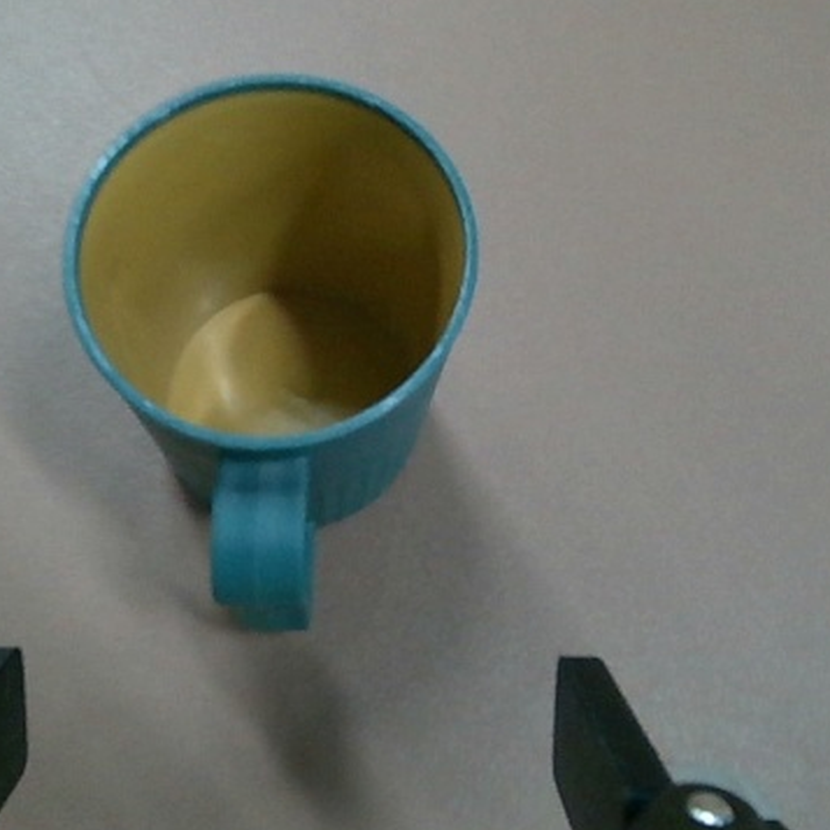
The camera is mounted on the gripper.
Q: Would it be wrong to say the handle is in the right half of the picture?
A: yes
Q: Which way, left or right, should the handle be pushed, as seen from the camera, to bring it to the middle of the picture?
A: right
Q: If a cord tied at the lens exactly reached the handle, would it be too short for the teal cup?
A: yes
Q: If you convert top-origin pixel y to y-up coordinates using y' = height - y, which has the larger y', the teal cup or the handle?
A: the teal cup
